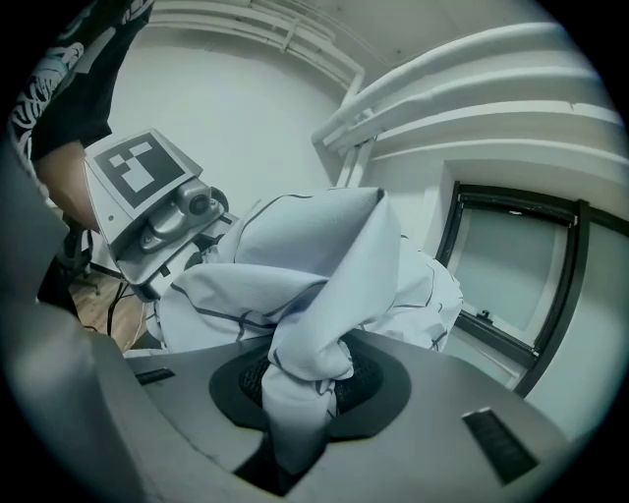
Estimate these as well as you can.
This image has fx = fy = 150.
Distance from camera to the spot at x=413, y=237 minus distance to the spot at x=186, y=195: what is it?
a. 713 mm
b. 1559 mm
a.
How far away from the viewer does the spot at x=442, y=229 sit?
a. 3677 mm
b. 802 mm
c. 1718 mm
b.
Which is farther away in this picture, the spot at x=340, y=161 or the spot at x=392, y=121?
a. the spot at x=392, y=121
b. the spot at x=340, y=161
b.
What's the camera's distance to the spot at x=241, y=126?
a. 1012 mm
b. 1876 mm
a.
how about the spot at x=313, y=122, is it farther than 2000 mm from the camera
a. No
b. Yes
a.
